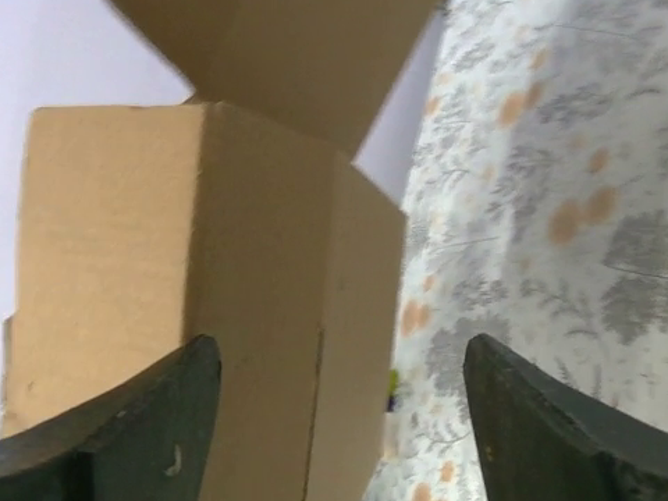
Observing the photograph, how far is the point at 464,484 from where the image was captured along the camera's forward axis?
517mm

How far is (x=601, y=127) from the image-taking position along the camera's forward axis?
467 mm

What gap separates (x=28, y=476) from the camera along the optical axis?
2.41 inches

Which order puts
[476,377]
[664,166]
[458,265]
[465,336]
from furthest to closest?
[458,265] > [465,336] > [664,166] > [476,377]

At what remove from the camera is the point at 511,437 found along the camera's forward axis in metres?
0.105

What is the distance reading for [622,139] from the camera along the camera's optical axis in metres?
0.440

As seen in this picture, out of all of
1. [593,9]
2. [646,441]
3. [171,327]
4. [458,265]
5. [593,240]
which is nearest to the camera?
[646,441]

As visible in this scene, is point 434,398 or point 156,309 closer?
point 156,309

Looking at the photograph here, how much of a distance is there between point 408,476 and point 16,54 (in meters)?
0.714

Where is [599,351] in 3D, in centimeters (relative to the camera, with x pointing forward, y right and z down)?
(40.6, 18.2, 6.9)

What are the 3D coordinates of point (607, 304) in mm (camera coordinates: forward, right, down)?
(410, 189, 37)

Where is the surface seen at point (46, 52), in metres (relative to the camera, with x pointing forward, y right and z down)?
(0.802, -0.378, -0.261)

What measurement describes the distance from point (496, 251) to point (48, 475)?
1.761ft

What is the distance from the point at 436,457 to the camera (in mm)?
575

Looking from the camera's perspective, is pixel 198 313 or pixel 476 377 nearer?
pixel 476 377

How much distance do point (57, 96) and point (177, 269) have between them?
0.755 m

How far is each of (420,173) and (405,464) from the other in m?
0.373

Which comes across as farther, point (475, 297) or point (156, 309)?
point (475, 297)

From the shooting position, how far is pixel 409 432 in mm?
639

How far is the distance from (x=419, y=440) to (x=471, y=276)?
0.178m

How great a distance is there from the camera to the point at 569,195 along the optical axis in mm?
483

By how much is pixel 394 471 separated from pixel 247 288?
52.8cm

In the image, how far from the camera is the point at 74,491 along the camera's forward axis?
0.069m
